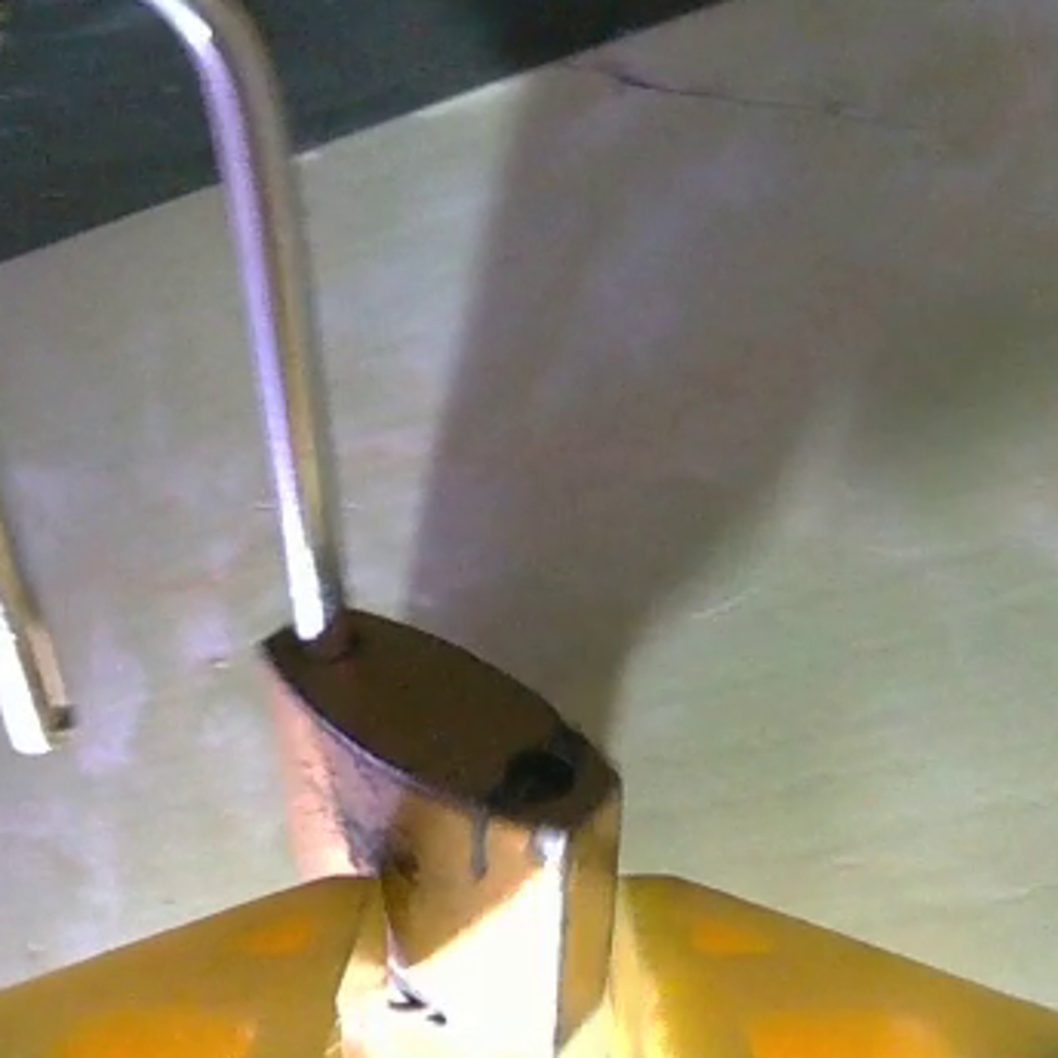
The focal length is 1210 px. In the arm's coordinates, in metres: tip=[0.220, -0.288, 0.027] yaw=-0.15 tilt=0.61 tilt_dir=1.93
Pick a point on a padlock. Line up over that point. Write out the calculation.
Padlock: at (456, 810)
Going straight down, the gripper lands at: (496, 862)
Offset right in the picture: about 0.002 m
Offset up in the picture: about 0.007 m
Picture right, in the arm's axes = (cos(yaw), sin(yaw)) = (cos(-0.15), sin(-0.15)) = (0.989, -0.149)
Picture up, in the arm's axes = (-sin(yaw), cos(yaw)) = (0.149, 0.989)
Move = offset right * picture right + offset up * picture up = 0.002 * (0.989, -0.149) + 0.007 * (0.149, 0.989) = (0.003, 0.007) m
New position = tip + move = (0.220, -0.288) + (0.003, 0.007) = (0.223, -0.281) m
Distance to move = sqrt(0.003^2 + 0.007^2) = 0.008 m
Already lined up (within 0.02 m)? 0.008 < 0.02, so yes
